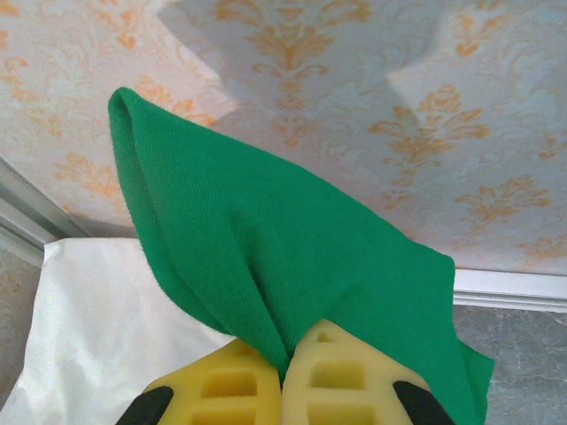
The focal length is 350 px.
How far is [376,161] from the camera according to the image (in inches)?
8.17

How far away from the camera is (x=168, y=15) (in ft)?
0.46

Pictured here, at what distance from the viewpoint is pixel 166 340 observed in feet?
0.89

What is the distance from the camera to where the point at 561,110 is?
0.16 meters

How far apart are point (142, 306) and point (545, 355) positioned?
324 millimetres

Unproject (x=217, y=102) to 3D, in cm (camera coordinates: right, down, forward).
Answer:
(-3.2, -5.7, 17.9)

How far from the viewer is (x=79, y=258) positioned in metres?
0.29

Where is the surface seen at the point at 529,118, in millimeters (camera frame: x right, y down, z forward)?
(122, -47, 169)

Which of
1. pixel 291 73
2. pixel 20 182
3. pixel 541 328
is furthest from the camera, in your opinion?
pixel 541 328

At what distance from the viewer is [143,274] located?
11.42 inches

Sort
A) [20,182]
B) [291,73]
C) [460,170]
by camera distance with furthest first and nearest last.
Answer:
[20,182] → [460,170] → [291,73]

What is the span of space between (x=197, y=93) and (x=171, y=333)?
18.9 cm

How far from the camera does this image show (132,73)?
168 millimetres

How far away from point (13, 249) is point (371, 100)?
1.004 ft

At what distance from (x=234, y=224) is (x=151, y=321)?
0.23 m

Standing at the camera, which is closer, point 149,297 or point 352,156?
point 352,156

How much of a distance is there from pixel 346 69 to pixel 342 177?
0.267 feet

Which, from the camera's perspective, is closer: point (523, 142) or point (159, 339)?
point (523, 142)

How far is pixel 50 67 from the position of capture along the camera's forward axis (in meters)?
0.17

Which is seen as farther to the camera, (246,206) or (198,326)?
(198,326)

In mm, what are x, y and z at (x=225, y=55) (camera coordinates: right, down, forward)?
(-24, -70, 155)

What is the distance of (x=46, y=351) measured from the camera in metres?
0.26

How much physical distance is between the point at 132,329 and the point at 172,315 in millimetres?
32
